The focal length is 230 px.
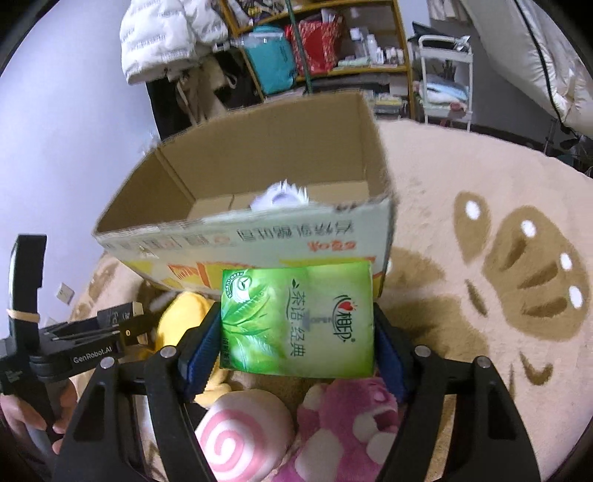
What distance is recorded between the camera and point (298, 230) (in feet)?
0.35

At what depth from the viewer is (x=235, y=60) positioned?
86.5 cm

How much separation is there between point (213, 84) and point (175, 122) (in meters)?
0.26

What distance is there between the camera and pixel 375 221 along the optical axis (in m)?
0.10

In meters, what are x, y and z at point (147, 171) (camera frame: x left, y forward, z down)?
(0.179, 0.225, -0.091)

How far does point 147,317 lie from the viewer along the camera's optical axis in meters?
0.19

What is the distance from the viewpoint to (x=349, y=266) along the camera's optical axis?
0.326 feet

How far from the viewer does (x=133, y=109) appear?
82.2 cm

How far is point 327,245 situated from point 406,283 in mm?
99

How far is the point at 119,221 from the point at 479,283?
0.35 meters

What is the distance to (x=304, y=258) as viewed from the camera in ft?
0.43

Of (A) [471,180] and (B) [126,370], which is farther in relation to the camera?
(A) [471,180]

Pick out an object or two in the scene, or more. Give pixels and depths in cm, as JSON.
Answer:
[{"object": "pink-and-white swirl plush", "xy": [241, 434], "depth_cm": 9.7}, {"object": "green soft tissue pack", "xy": [297, 319], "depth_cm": 9.6}, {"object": "pink bear plush", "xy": [352, 426], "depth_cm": 8.8}]

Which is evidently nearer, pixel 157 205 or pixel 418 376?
pixel 418 376

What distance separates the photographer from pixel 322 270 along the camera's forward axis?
101 millimetres

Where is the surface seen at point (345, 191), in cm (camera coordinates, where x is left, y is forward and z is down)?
(-5.5, 24.3, -6.0)

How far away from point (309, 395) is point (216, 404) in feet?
0.19

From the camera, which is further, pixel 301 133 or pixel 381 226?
pixel 301 133
